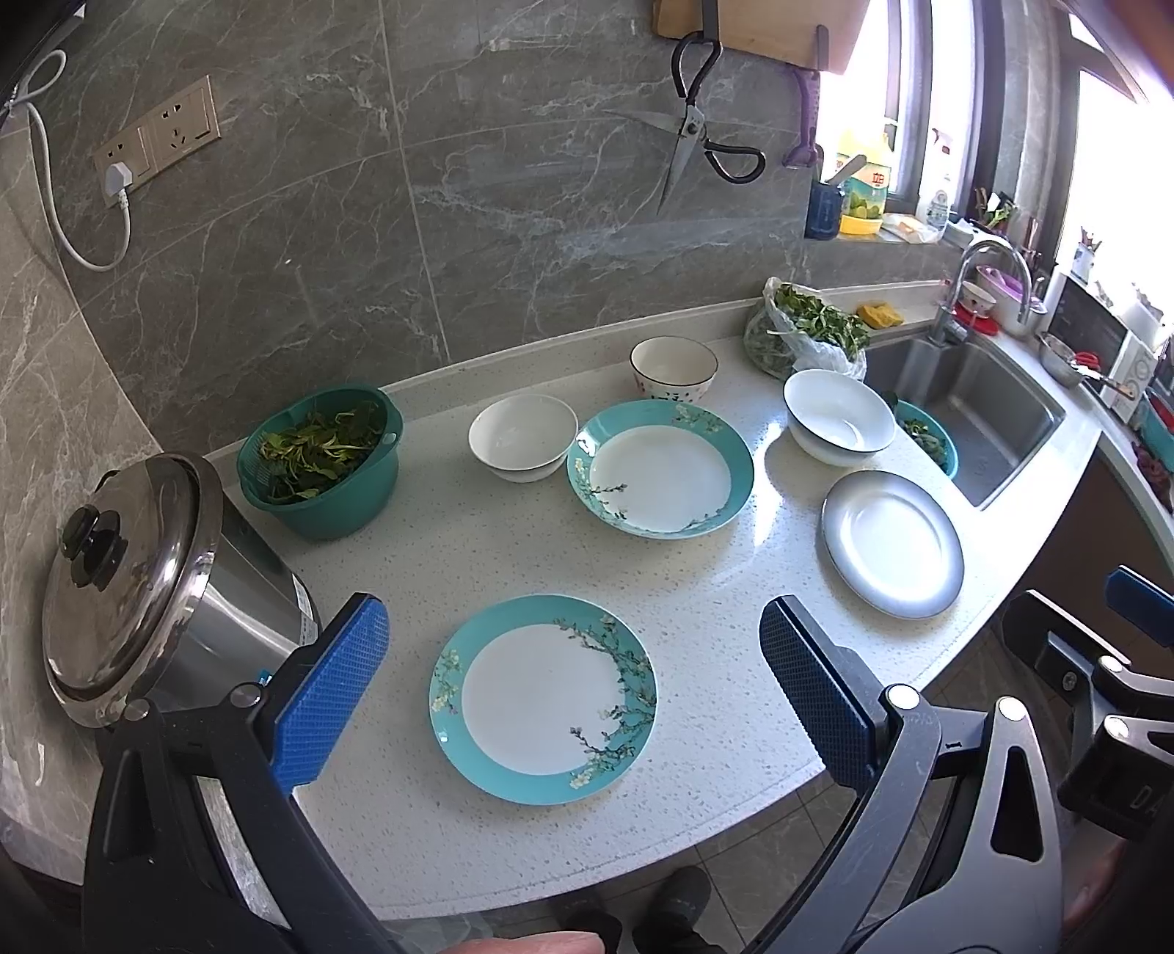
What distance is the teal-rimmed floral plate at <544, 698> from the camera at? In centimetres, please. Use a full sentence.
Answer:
Measured from the camera, the teal-rimmed floral plate at <544, 698> is 46.7cm away.
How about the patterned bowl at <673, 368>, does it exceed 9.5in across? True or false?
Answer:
false
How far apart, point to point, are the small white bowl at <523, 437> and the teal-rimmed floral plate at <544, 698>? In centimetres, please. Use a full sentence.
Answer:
Taking depth into account, the small white bowl at <523, 437> and the teal-rimmed floral plate at <544, 698> are 41.4cm apart.
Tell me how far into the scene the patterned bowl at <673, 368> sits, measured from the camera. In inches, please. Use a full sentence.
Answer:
In camera coordinates, the patterned bowl at <673, 368> has a depth of 32.5in.
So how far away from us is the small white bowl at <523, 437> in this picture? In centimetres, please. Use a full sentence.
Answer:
Seen from the camera, the small white bowl at <523, 437> lies at a depth of 73.1cm.
